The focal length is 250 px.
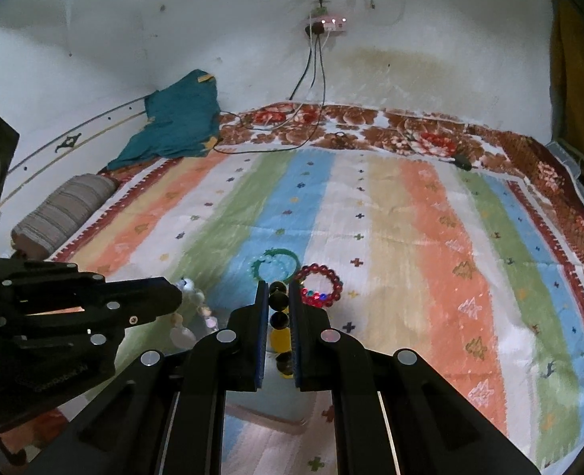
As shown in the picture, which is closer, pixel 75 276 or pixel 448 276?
pixel 75 276

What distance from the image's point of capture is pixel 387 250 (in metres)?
0.385

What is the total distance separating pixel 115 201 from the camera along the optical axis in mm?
597

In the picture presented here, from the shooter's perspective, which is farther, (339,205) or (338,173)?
(338,173)

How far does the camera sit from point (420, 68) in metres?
0.710

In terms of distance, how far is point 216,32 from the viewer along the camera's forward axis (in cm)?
79.6

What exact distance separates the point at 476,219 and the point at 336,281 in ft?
1.232

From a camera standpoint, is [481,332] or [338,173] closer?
[481,332]

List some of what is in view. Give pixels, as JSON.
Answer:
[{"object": "pale bracelet", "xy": [191, 314]}]

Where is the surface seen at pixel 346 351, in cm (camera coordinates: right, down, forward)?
(1.8, 3.7, 7.2)

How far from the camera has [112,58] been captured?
72.4 cm

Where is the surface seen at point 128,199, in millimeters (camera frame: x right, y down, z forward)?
(-476, -109, 598)

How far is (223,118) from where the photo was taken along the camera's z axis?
998mm

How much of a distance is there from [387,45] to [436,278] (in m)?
0.903

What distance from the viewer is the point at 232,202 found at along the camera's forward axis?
21.04 inches

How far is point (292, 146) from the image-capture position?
782 millimetres

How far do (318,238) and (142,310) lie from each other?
1.126 feet

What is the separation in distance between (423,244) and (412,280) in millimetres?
87
